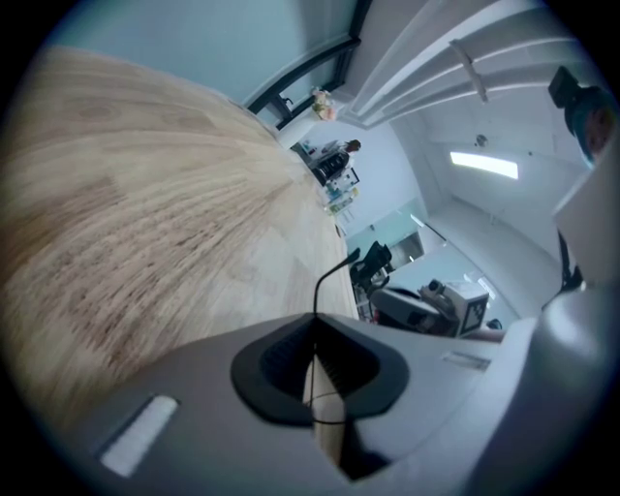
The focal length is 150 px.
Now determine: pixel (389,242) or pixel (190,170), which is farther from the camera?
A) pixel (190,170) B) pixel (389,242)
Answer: B) pixel (389,242)
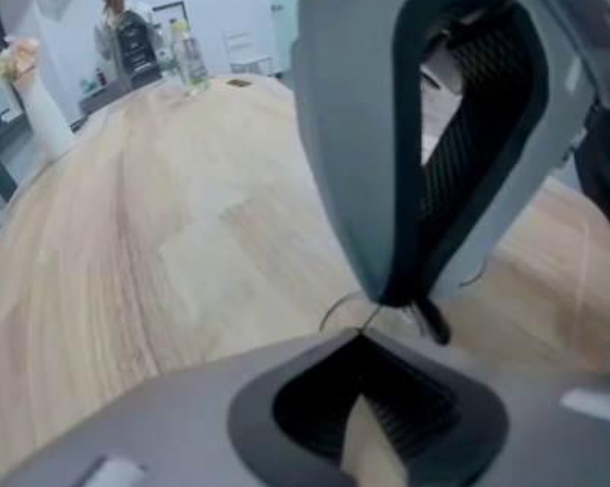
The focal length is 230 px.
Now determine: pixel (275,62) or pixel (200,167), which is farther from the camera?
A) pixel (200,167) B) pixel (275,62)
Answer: B) pixel (275,62)
